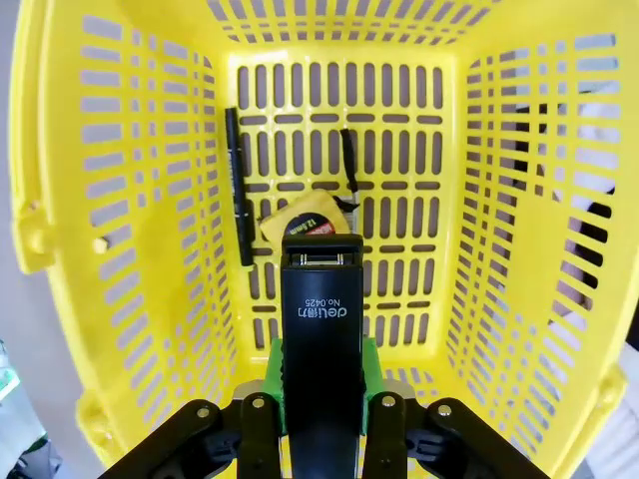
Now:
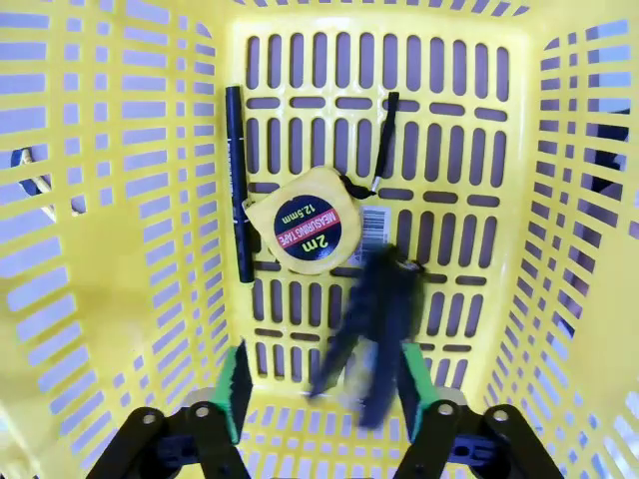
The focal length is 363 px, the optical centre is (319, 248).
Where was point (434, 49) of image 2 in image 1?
[385, 72]
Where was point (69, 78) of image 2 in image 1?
[134, 103]
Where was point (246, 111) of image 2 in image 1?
[240, 127]
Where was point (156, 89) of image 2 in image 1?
[182, 111]
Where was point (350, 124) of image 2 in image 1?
[323, 134]
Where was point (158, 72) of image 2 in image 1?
[183, 98]
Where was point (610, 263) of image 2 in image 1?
[527, 217]
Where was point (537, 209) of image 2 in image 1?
[469, 187]
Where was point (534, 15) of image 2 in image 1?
[461, 43]
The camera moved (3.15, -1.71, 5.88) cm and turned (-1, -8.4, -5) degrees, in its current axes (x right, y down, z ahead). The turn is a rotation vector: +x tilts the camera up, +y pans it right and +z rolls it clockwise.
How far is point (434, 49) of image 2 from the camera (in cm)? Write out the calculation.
Same point in image 1: (385, 72)
Lens distortion: too large to triangulate
Estimated depth ≈ 18.4 cm
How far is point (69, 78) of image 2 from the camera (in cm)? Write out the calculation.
Same point in image 1: (134, 103)
Lens distortion: too large to triangulate
Estimated depth ≈ 10.0 cm
